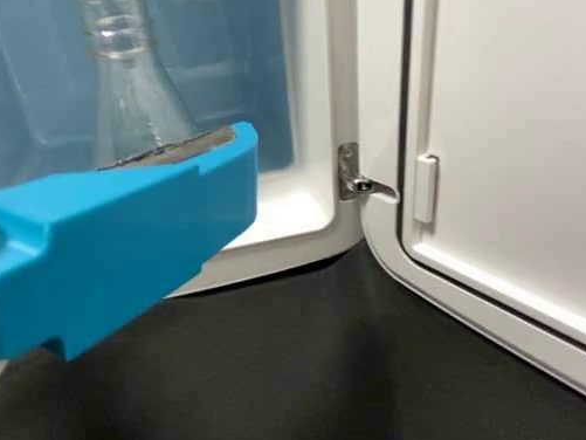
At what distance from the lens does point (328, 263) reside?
0.32m

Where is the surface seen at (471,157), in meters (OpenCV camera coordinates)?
(0.077, -0.027, 0.223)

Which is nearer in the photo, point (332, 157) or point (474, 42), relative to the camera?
point (474, 42)

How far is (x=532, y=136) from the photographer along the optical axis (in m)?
0.20

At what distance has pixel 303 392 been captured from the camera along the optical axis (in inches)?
9.35

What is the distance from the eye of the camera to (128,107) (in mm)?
266

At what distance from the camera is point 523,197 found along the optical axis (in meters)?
0.21

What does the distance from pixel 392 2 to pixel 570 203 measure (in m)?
0.11

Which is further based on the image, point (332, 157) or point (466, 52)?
point (332, 157)

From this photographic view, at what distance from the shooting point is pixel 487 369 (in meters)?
0.24

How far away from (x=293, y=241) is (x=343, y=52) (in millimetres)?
112

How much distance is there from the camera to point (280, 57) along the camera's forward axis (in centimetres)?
34.5

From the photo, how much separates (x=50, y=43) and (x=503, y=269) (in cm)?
37.1

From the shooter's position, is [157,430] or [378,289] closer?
[157,430]

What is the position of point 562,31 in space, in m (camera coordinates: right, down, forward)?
(0.090, -0.064, 0.176)

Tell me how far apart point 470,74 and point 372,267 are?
12.9 cm

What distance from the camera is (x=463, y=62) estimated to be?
20.9cm

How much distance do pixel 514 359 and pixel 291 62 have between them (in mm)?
209

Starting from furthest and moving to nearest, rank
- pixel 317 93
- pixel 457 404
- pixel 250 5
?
pixel 250 5 → pixel 317 93 → pixel 457 404

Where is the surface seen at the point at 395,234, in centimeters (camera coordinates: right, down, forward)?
(5.4, 0.8, 27.1)

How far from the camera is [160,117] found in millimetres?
273

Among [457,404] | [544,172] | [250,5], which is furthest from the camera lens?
[250,5]

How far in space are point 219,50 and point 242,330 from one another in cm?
26.8
